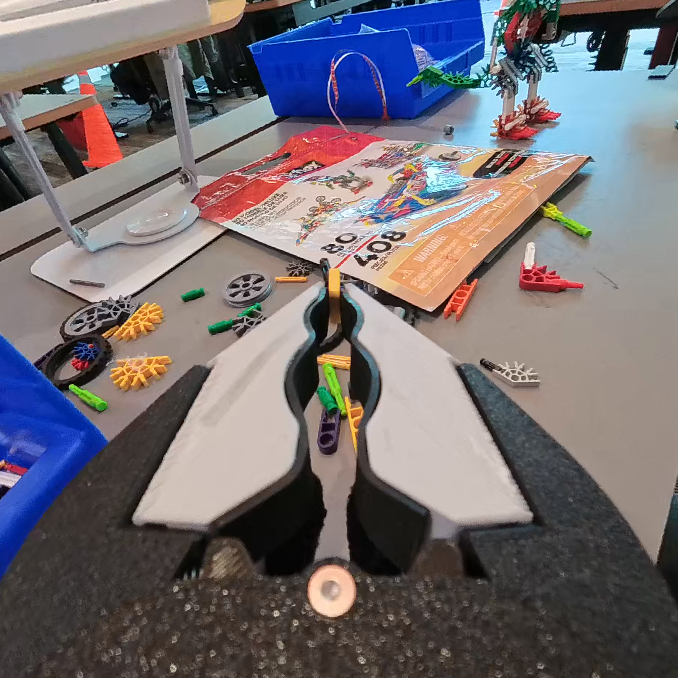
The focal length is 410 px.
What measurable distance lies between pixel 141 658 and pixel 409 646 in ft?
0.099

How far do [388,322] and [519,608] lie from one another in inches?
2.81

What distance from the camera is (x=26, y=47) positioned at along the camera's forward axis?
26.1 cm

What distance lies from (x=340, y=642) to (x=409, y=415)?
4.2 centimetres

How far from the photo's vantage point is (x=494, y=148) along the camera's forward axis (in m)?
0.433

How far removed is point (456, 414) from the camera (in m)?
0.083

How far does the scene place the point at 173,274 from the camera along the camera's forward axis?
1.161ft

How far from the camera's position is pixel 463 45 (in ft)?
2.024

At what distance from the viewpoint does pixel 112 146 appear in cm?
298.2

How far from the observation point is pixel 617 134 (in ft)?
1.333

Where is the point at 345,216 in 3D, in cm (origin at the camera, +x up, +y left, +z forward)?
(11.1, -0.6, 36.3)

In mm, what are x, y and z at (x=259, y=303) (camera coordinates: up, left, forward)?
(27, 59, 301)

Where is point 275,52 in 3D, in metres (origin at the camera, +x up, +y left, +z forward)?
(0.424, 0.094, 0.591)

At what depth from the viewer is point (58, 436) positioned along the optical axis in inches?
6.64

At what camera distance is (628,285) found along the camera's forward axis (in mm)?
249

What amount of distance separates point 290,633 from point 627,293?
272 millimetres

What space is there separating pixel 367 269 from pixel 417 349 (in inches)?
7.60
